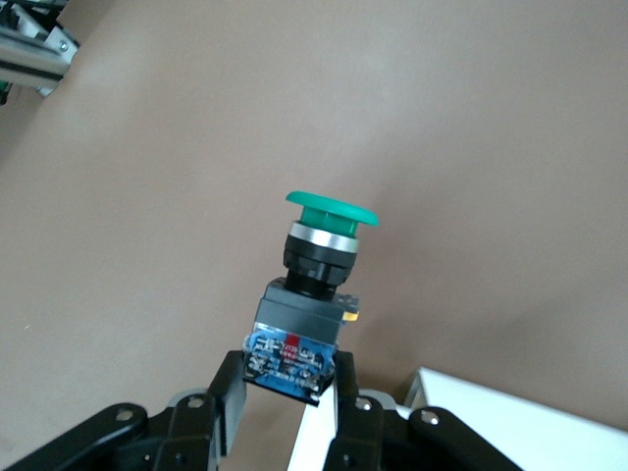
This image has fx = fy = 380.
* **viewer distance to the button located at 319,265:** 15.0 cm
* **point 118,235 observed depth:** 48.9 cm
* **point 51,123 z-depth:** 46.3 cm
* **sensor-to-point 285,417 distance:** 52.5 cm
